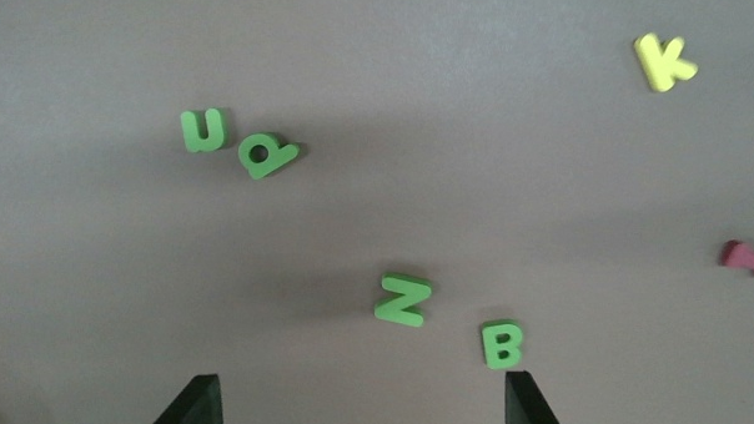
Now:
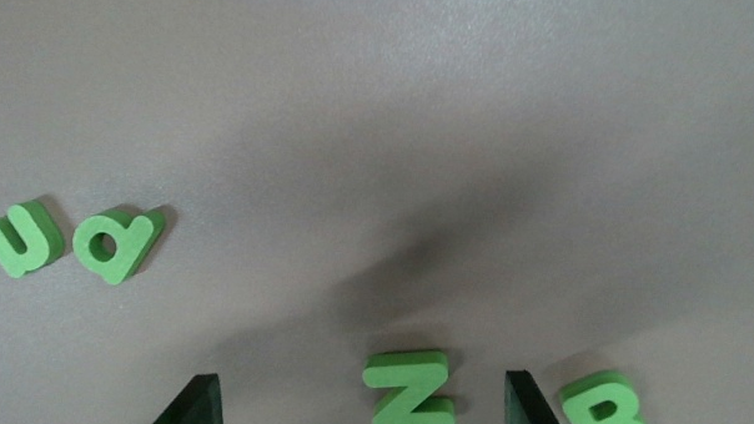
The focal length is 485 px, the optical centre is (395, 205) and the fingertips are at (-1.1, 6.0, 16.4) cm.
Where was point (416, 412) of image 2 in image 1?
[403, 310]
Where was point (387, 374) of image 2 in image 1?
[396, 284]
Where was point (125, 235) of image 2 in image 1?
[276, 152]
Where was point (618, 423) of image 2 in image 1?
[507, 347]
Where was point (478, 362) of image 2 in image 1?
[446, 294]
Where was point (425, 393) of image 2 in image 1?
[413, 301]
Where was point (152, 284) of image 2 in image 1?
[278, 185]
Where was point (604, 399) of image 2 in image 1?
[504, 332]
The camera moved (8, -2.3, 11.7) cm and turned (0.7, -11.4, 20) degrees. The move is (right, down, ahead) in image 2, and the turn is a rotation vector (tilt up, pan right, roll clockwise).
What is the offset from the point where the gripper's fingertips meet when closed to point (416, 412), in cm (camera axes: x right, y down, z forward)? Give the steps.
Match in image 1: (403, 310)
Lens distortion: small
With the camera's turn undone = (403, 310) rotated by (-0.7, 11.4, -20) degrees = (538, 293)
Shift in x = 538 - 416 = 122 px
Pixels from centre = 538 - 395 = 143 px
Depth = (focal length × move right - pixels from centre × move ahead) / shift = (485 × 8 - 143 × 11.7) / 122 = (3880 - 1673.1) / 122 = 2206.9 / 122 = 18.1 cm
Right of the camera = (x - centre x) × depth / focal length = (416 - 395) × 18.1 / 485 = 0.8 cm
Down from the camera = (y - centre y) × depth / focal length = (412 - 205) × 18.1 / 485 = 7.7 cm
Offset = (right, down, depth) - fingertips = (0.8, 7.7, 18.1) - (-1.1, 6.0, 16.4) = (1.9, 1.7, 1.7) cm
Would closing now pinch that exact spot? no
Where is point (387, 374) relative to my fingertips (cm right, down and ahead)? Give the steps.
Match in image 1: (396, 284)
Lens distortion: small
With the camera's turn undone = (396, 284) rotated by (-0.7, 11.4, -20) degrees = (521, 270)
Shift in x = 521 - 387 = 134 px
Pixels from centre = 521 - 395 = 126 px
Depth = (focal length × move right - pixels from centre × move ahead) / shift = (485 × 8 - 126 × 11.7) / 134 = (3880 - 1474.2) / 134 = 2405.8 / 134 = 18.0 cm
Right of the camera = (x - centre x) × depth / focal length = (387 - 395) × 18.0 / 485 = -0.3 cm
Down from the camera = (y - centre y) × depth / focal length = (374 - 205) × 18.0 / 485 = 6.3 cm
Offset = (right, down, depth) - fingertips = (-0.3, 6.3, 18.0) - (-1.1, 6.0, 16.4) = (0.8, 0.3, 1.6) cm
Would closing now pinch that exact spot? no
